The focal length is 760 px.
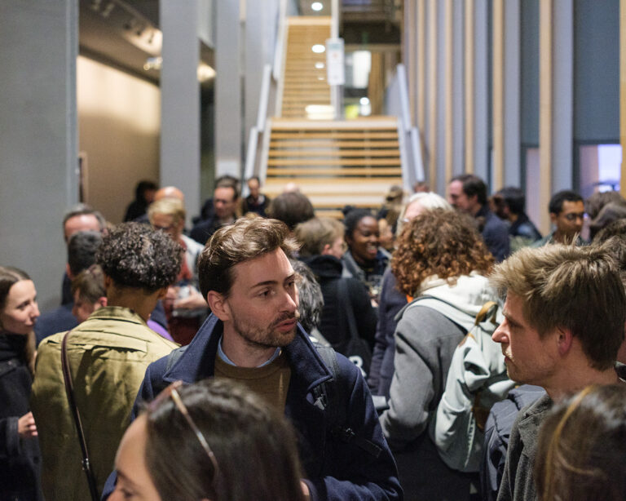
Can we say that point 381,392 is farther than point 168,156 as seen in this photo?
No

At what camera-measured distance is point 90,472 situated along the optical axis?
2406mm

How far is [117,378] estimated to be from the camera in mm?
2439

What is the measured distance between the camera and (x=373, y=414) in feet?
6.73

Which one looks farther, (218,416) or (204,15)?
(204,15)

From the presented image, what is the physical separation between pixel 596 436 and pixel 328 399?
939mm

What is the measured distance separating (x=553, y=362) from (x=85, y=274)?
85.4 inches

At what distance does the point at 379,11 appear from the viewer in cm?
2886

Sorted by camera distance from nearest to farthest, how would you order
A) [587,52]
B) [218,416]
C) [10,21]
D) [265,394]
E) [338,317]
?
[218,416]
[265,394]
[338,317]
[10,21]
[587,52]

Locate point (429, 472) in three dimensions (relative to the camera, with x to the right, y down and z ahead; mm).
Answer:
(458, 872, 3006)

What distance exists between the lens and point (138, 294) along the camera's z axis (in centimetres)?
270

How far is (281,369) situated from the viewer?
2061 millimetres

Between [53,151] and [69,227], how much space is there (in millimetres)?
1256

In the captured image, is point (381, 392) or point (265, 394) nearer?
point (265, 394)

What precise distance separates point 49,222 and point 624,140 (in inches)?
170

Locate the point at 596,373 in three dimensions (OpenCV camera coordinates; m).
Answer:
(0.68, 0.29, 1.83)

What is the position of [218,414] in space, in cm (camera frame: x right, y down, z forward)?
(-14, 25, 117)

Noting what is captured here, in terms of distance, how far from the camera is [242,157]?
18.4m

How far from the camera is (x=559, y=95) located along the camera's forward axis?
906 cm

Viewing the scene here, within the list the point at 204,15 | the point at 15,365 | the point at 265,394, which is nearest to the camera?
the point at 265,394

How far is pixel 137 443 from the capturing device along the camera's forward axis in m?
1.21

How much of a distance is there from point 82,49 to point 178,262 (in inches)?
501

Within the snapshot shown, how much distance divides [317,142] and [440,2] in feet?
14.1
